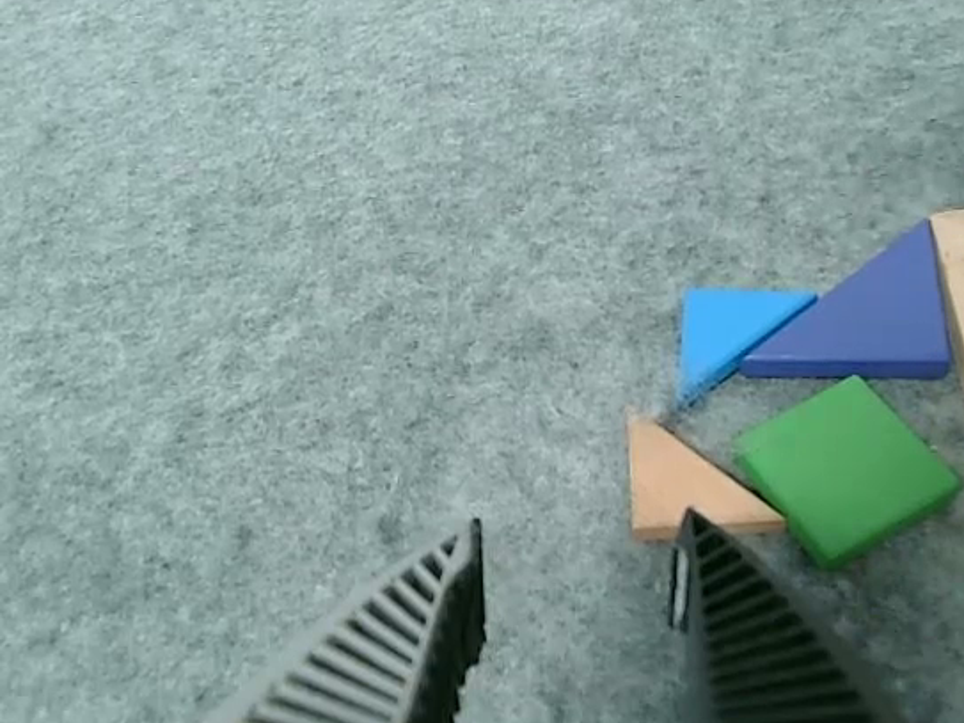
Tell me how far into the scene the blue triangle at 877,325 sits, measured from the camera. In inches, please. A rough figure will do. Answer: About 8 in from the camera.
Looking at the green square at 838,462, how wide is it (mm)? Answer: roughly 33 mm
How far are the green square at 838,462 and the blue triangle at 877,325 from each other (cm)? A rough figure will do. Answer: Approximately 4 cm.
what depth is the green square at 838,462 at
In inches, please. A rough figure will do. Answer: The camera is 7 in from the green square at 838,462.
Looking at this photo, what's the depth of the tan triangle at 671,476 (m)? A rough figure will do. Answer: Around 0.18 m.
